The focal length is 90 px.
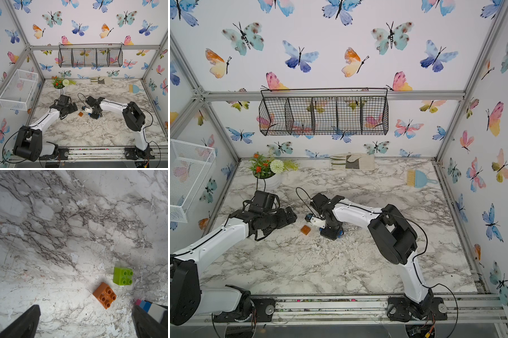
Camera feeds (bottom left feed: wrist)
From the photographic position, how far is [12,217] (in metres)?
0.13

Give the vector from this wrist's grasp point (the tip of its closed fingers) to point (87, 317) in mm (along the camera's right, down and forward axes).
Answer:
(7, 66, 89)

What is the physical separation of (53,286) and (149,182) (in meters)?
0.30

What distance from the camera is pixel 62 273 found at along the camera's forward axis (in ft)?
0.53

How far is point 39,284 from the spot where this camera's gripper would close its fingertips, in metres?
0.09

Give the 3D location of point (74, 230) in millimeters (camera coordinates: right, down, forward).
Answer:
(-16, -38, 166)

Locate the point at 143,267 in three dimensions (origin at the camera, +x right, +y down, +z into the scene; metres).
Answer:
(0.148, 0.032, 0.233)

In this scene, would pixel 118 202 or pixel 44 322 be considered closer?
pixel 44 322

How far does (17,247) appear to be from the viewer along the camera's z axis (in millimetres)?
137

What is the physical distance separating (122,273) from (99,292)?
0.06m

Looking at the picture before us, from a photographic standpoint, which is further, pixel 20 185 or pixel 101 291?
pixel 101 291

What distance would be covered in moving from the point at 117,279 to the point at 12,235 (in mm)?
191

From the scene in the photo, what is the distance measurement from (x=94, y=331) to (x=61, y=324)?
0.240 feet

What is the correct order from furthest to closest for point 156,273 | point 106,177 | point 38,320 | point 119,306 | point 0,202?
1. point 156,273
2. point 119,306
3. point 106,177
4. point 0,202
5. point 38,320

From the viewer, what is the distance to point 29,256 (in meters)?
0.14

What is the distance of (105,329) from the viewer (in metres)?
0.20

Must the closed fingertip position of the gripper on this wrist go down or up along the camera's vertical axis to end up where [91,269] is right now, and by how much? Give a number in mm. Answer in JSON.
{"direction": "up", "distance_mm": 24}

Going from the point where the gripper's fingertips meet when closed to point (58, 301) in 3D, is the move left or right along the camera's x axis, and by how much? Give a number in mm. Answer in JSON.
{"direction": "left", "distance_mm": 44}

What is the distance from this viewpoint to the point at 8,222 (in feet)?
0.43

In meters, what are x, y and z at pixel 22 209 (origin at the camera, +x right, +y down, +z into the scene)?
(-0.089, -0.060, 0.137)

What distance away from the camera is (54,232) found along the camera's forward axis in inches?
6.09

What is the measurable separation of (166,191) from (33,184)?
0.32m

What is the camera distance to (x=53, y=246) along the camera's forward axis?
6.09 inches

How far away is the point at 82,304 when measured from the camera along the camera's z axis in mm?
178

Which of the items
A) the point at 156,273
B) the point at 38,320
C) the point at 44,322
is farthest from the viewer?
the point at 156,273

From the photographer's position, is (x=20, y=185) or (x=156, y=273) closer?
(x=20, y=185)

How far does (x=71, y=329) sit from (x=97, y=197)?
0.24m
